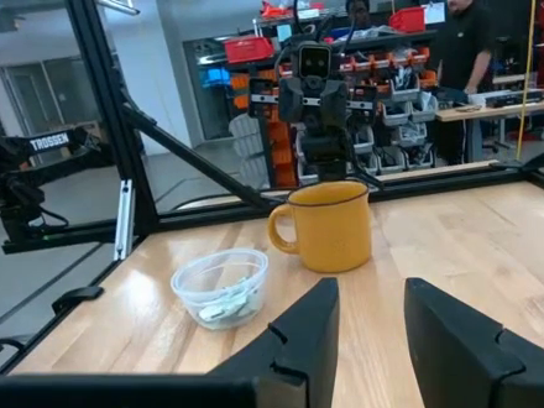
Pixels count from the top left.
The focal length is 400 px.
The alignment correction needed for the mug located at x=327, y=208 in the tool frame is 0.016 m left and 0.089 m down.
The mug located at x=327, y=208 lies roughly 0.364 m from the fingertips.
